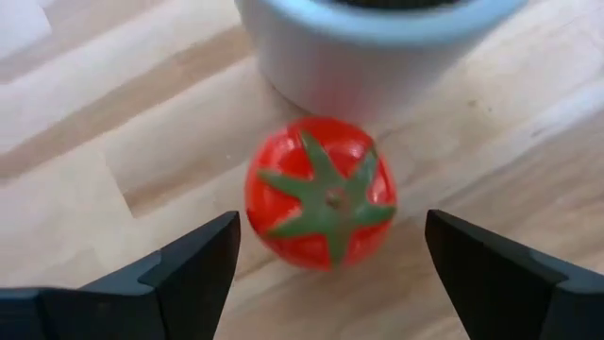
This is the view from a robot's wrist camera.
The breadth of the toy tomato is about 4.7 cm.
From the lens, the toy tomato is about 9.3 cm away.
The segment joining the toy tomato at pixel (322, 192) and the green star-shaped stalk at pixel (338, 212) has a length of 0.8 cm.
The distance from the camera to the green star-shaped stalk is 9.4 cm.
